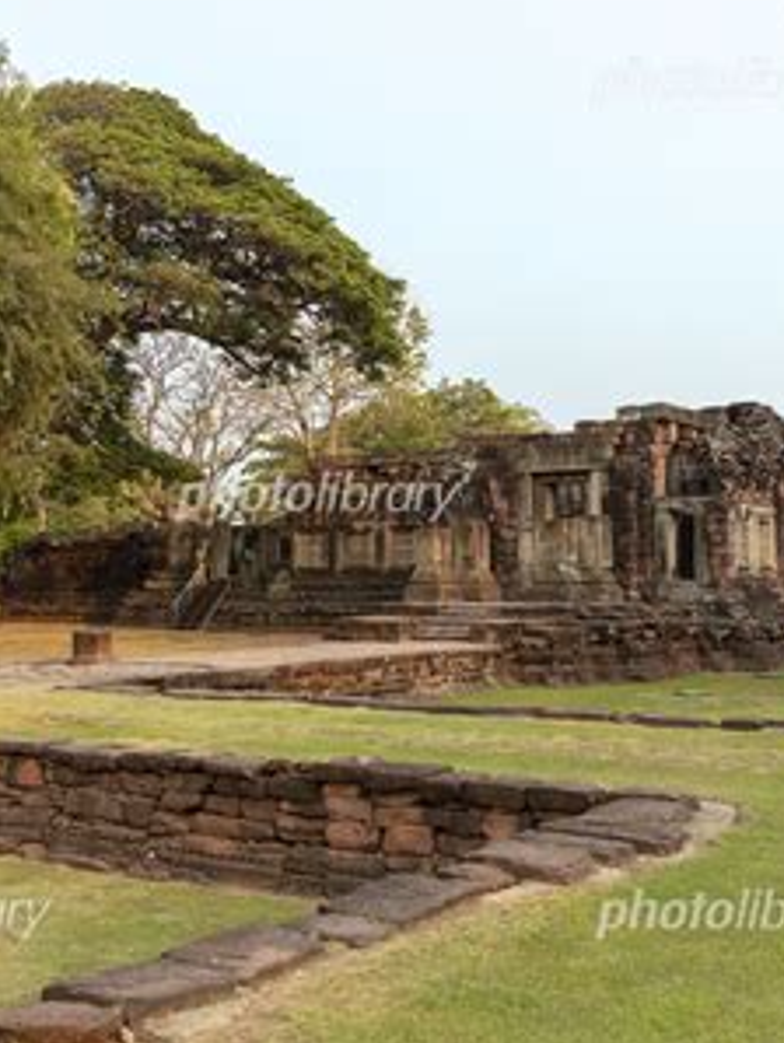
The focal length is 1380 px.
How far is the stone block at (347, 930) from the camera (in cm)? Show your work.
Edges: (309, 922), (393, 934)
Actual size ≈ 31.2 cm
Size in pixels = √((393 − 309)² + (934 − 922)²) = 85 px
Distance from the camera = focal length × actual size ÷ size in pixels = 1380 × 31.2 ÷ 85 = 506.5 cm
